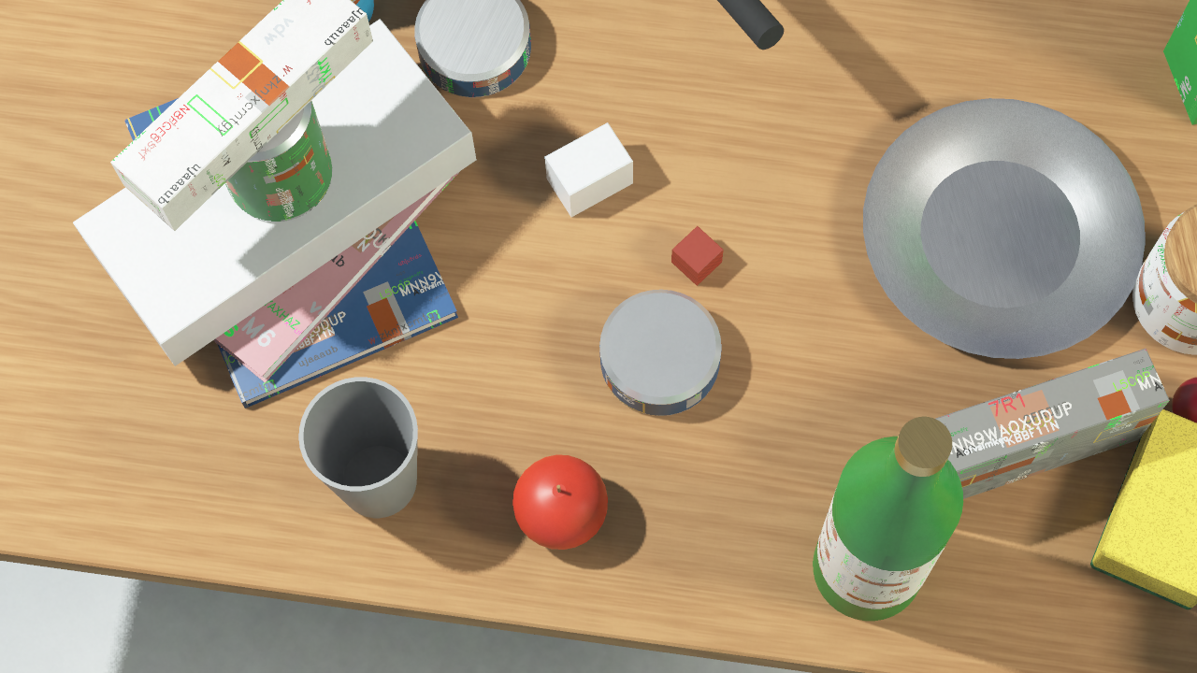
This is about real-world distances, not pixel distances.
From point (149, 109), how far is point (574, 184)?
325mm

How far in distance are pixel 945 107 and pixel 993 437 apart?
0.28 metres

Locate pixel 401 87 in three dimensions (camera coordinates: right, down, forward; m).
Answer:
(-0.139, -0.176, 1.494)

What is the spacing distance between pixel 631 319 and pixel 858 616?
25.7 centimetres

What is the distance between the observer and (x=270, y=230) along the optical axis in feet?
4.79

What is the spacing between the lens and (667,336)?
4.837ft

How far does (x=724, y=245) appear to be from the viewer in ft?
5.03

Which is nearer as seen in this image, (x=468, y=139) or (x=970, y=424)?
(x=970, y=424)

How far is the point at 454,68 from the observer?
1.55 m

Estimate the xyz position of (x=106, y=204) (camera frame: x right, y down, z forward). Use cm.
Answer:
(-34.2, -9.2, 146.8)

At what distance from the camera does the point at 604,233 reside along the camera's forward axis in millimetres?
1539

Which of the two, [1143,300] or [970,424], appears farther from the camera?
[1143,300]

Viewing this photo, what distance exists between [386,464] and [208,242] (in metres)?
0.20

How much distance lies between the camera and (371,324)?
4.931 feet

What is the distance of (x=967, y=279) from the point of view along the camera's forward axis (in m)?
1.52

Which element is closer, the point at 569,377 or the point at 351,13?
the point at 351,13

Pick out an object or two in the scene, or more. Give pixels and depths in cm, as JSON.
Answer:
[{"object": "bottle", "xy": [888, 522], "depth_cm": 124.4}, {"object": "plate", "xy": [1003, 228], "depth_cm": 153.1}]

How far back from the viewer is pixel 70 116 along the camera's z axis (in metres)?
1.58
